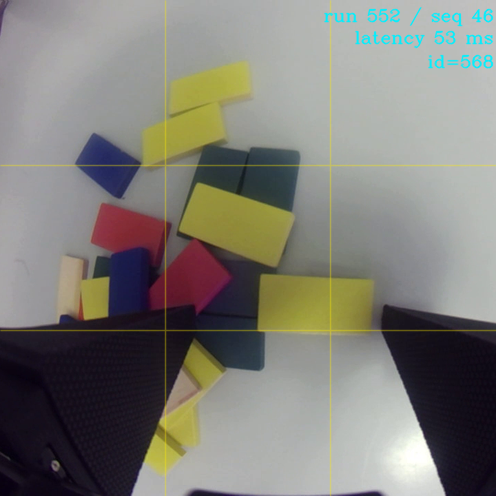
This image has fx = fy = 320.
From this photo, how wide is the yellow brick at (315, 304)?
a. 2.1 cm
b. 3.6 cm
a. 2.1 cm
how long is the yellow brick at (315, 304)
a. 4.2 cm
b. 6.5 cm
a. 4.2 cm
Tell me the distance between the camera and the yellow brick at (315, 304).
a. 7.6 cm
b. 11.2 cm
b. 11.2 cm
